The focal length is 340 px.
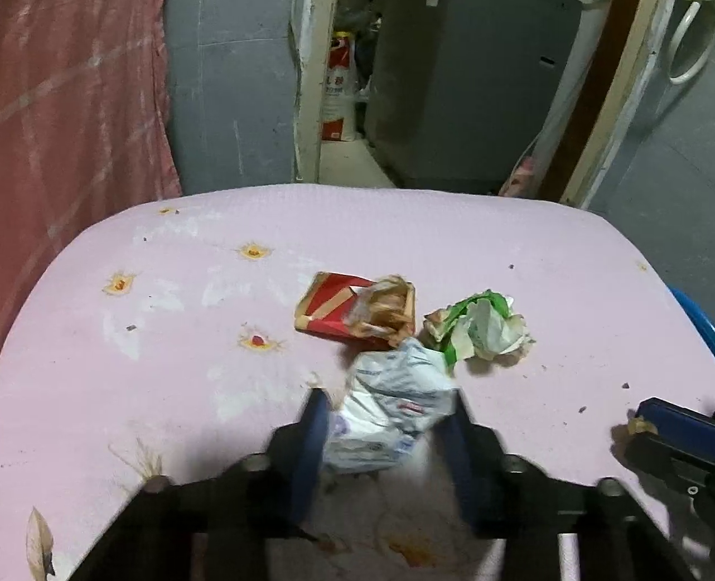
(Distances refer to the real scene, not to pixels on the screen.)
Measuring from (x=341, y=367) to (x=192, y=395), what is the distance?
5.8cm

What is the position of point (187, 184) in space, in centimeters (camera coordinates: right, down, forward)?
(-30.9, -19.5, 54.7)

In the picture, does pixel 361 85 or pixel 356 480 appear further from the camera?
pixel 361 85

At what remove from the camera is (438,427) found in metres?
0.114

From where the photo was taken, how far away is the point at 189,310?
0.430ft

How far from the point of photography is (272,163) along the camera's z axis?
22.44 inches

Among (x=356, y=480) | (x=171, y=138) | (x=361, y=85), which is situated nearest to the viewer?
(x=356, y=480)

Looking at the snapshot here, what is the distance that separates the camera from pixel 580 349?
14.4 cm

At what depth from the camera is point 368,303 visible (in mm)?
108

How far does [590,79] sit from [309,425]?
997 millimetres

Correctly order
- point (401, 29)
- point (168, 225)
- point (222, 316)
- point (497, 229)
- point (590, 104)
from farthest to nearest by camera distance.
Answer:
point (401, 29), point (590, 104), point (497, 229), point (168, 225), point (222, 316)

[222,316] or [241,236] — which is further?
[241,236]

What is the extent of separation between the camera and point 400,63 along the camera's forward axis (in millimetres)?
968

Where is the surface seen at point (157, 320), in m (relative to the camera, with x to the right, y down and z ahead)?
(-0.083, 0.011, 0.125)

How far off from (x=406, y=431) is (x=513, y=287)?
10.4cm

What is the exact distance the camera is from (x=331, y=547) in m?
0.080

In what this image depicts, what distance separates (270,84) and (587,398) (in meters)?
0.564

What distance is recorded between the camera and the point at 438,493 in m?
0.095

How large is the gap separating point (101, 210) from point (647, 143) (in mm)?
1097

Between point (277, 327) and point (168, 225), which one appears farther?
point (168, 225)

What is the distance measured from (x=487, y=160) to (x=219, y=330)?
116.4 centimetres

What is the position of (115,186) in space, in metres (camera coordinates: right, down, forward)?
(-0.245, -0.108, 0.270)

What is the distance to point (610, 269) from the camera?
193 millimetres
